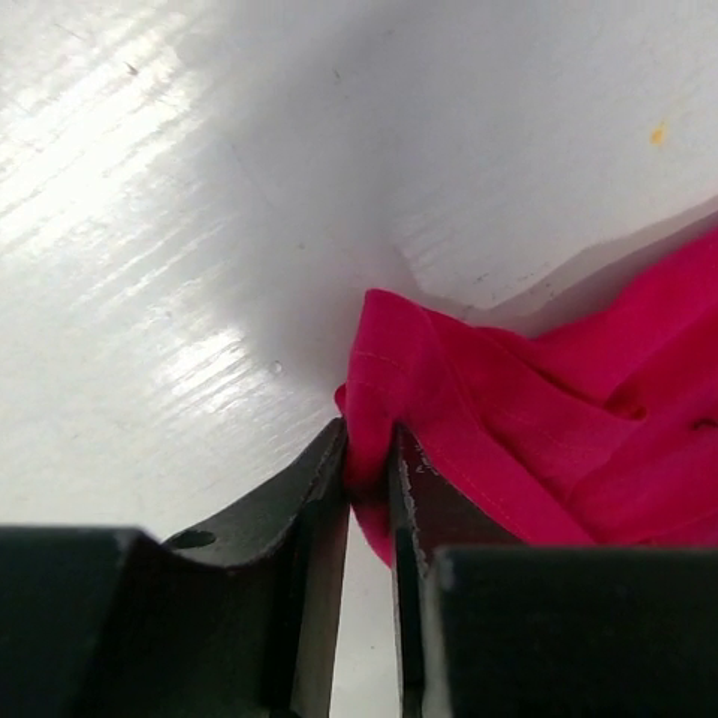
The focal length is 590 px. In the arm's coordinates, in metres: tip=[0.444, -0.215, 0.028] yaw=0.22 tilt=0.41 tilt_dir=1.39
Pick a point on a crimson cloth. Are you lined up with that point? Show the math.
Crimson cloth: at (696, 415)
Where the gripper would land: (369, 432)
Error right in the image ≈ 0.097 m
Error up in the image ≈ -0.008 m (as if seen from straight overhead; perspective puts the point's pixel above the landing spot)
Image right, in the arm's axes = (cos(yaw), sin(yaw)) = (cos(0.22), sin(0.22)) = (0.976, 0.218)
Image up, in the arm's axes = (-sin(yaw), cos(yaw)) = (-0.218, 0.976)
Move = error right · image right + error up · image up = 0.097 · (0.976, 0.218) + (-0.008) · (-0.218, 0.976) = (0.096, 0.013) m
Target = tip + move = (0.444, -0.215) + (0.096, 0.013) = (0.540, -0.202) m
Length of the move = √(0.096² + 0.013²) = 0.097 m
Lined up (within 0.02 m)? 0.097 ≥ 0.02, so no
